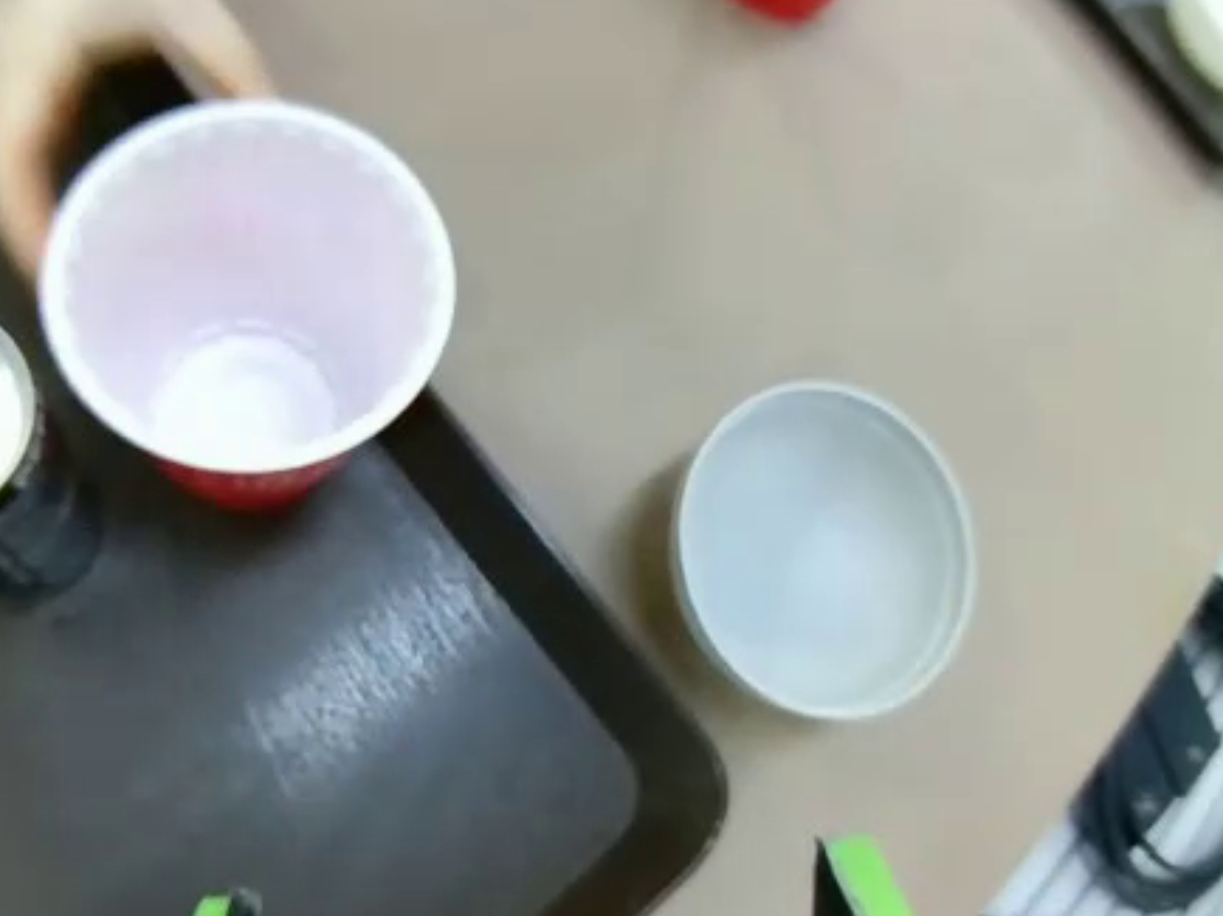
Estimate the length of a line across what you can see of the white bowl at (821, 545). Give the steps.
Physical span ≈ 11.0 cm
Edges: (824, 384), (824, 717)
Span in pixels = 717 − 384 = 333 px
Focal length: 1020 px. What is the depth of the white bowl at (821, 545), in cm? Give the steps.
Distance = focal length × physical span ÷ span in pixels = 1020 × 11.0 ÷ 333 = 33.7 cm
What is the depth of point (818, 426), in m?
0.336
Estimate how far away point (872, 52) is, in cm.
40.8
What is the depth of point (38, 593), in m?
0.289
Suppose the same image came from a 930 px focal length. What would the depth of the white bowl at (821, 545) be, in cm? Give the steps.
Distance = focal length × physical span ÷ span in pixels = 930 × 11.0 ÷ 333 = 30.7 cm
